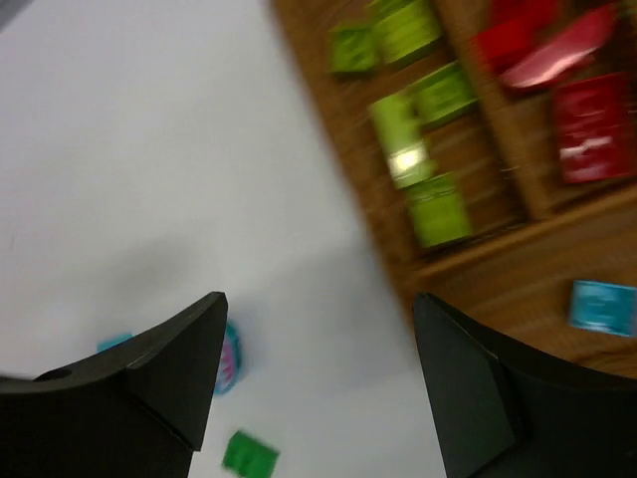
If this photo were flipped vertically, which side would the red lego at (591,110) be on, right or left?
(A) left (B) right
B
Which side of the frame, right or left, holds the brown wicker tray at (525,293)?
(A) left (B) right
B
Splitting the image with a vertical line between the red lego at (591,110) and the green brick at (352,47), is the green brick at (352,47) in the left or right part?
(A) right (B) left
B
